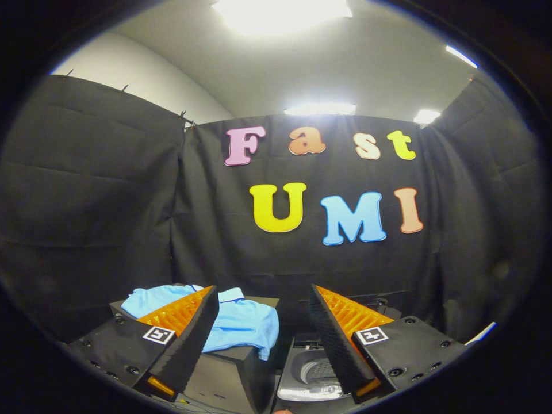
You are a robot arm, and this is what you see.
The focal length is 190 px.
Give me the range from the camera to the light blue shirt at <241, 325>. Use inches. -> 11.0
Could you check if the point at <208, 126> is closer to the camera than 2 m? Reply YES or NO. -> YES.
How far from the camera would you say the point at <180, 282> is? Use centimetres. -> 89.8
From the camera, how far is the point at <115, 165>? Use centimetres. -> 65.0
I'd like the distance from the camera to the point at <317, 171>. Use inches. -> 42.1
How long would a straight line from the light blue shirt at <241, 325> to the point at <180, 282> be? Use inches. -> 32.3
